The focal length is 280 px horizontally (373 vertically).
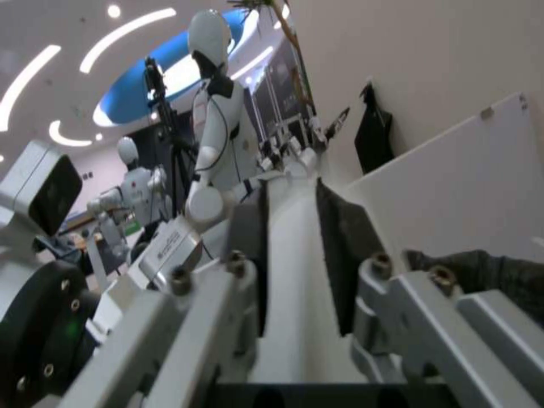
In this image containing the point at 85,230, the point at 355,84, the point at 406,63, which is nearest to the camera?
the point at 406,63

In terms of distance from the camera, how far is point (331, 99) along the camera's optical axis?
1666 millimetres

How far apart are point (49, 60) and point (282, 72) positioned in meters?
3.19

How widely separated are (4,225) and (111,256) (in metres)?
2.42

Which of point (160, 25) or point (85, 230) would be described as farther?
point (160, 25)

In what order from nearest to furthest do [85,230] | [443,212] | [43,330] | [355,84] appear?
[43,330] → [443,212] → [355,84] → [85,230]

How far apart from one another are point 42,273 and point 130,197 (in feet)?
7.12

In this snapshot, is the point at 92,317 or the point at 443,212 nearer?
the point at 92,317

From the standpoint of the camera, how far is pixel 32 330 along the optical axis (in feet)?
0.54

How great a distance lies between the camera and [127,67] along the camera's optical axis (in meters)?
4.31

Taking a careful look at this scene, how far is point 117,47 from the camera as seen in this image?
395.3cm

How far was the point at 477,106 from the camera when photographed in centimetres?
92.8

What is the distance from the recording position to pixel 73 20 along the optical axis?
11.113ft

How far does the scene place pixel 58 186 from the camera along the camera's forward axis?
0.20 meters

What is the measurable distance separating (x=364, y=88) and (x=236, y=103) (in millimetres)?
743

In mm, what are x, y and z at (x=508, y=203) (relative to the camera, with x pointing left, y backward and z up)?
(-677, -782, 3)

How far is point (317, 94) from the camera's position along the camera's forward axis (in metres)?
1.78

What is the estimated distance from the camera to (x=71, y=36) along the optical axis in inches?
137.79

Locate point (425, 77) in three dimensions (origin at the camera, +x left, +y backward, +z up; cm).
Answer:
(-60.3, -107.7, 37.5)

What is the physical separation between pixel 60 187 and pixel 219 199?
24.05 inches

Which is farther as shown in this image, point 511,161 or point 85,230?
point 85,230

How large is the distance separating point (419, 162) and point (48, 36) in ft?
14.31

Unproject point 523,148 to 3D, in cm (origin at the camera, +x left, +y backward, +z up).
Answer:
(-74.4, -80.9, 12.6)
